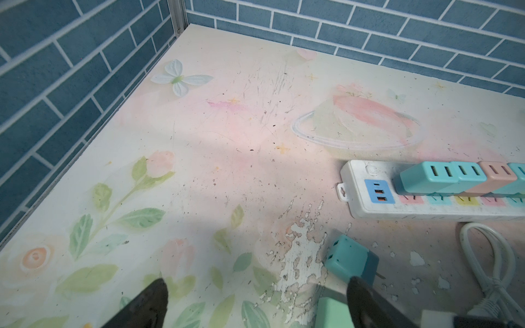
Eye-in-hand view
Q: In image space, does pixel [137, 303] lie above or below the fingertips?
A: below
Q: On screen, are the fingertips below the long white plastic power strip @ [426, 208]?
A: yes
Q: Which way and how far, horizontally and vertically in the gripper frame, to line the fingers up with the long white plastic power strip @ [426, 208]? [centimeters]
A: right 23.4 centimeters; down 5.6 centimeters
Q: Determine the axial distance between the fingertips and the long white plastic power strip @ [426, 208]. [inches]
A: roughly 5.5 inches
